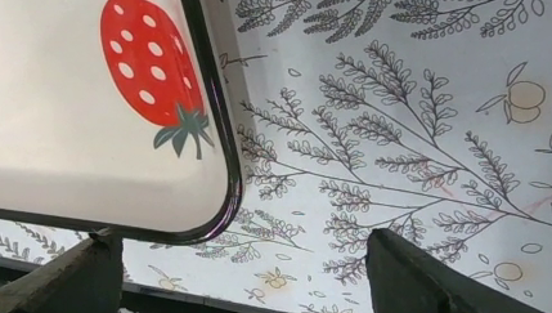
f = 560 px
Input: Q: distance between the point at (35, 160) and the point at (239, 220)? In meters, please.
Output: ~0.102 m
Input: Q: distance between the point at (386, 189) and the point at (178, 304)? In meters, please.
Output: ~0.146 m
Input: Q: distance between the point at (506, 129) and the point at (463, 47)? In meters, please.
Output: ~0.029 m
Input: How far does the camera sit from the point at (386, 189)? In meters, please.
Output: ~0.197 m
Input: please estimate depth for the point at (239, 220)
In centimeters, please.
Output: ~23.2 cm
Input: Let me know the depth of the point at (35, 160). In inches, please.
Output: ~10.0 in
